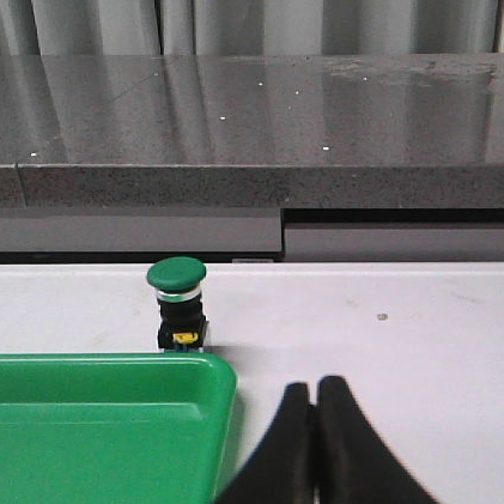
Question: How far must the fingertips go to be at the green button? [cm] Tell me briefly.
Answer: Approximately 28.2 centimetres.

